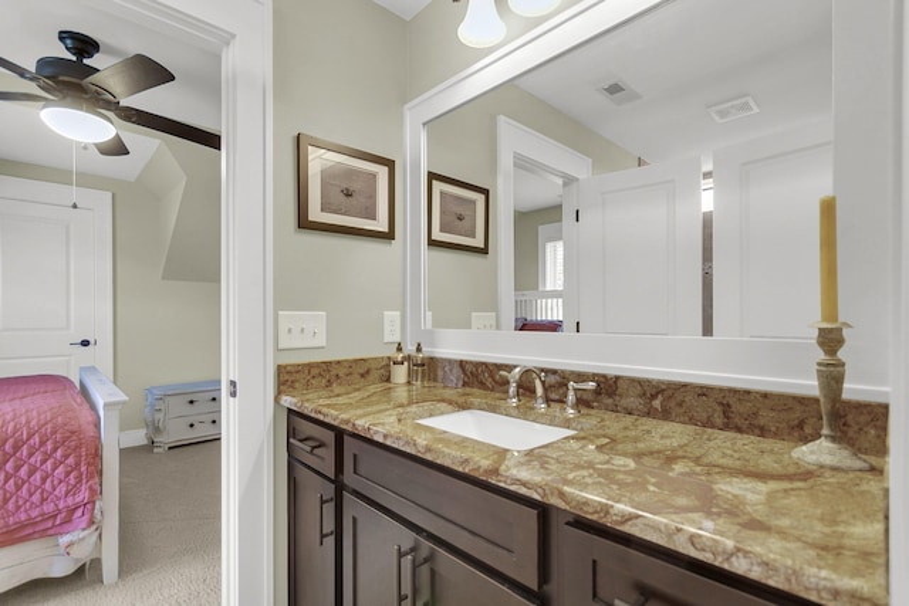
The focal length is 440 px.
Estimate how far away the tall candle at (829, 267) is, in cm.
76.2
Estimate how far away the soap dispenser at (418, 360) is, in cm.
170.5
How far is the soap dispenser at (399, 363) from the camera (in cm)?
171.3
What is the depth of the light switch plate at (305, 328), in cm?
153.5
